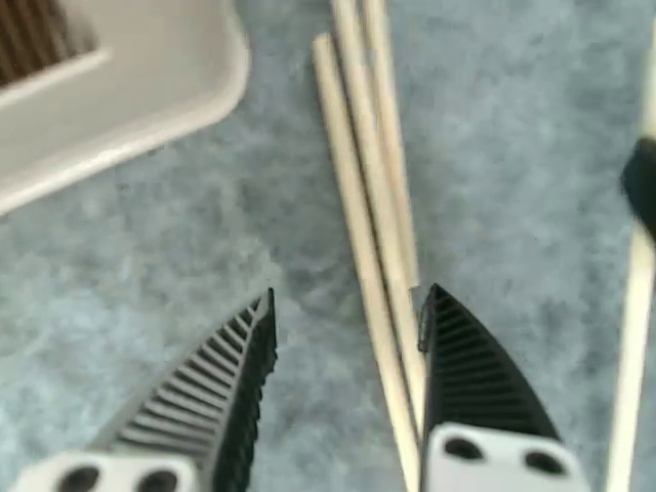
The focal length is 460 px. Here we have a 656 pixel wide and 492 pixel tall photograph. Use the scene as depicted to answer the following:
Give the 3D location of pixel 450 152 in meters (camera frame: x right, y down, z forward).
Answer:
(0.040, -0.031, 0.149)

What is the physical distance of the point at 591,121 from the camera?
6.04 inches

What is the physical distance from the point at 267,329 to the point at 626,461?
0.412 feet

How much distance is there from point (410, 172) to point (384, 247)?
2.6 centimetres

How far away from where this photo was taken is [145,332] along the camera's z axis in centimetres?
14.0

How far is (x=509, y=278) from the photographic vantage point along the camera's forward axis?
0.151 metres

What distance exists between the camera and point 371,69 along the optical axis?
147mm

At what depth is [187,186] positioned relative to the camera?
142 millimetres

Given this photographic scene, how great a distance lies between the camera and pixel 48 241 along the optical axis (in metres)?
0.140

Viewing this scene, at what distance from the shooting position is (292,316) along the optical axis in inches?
5.66

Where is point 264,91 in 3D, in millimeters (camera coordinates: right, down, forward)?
(-19, -49, 145)

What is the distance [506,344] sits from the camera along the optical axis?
0.150 metres

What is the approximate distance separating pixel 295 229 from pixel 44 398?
9.0 centimetres

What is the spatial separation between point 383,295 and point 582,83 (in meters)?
0.096

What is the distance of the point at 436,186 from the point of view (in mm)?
149

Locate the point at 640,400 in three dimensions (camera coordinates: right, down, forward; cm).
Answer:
(10.3, 5.0, 15.1)

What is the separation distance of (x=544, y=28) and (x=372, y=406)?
134 mm

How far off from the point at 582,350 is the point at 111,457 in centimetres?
14.1
